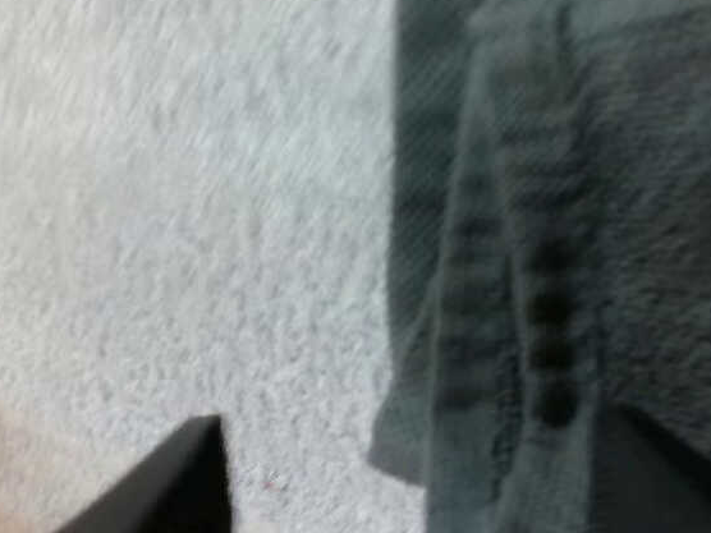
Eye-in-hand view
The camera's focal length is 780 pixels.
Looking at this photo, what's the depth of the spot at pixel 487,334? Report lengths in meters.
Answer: Around 0.129 meters.
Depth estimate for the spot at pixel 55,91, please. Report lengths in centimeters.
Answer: Somewhere near 21.8 centimeters.
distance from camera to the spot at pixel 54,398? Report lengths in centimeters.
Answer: Its depth is about 25.9 centimeters.
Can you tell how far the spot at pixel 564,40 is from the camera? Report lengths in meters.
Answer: Estimated at 0.115 meters.
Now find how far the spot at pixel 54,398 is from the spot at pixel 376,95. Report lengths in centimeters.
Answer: Best guess: 16.2 centimeters.
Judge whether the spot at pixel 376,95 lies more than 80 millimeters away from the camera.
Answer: Yes.
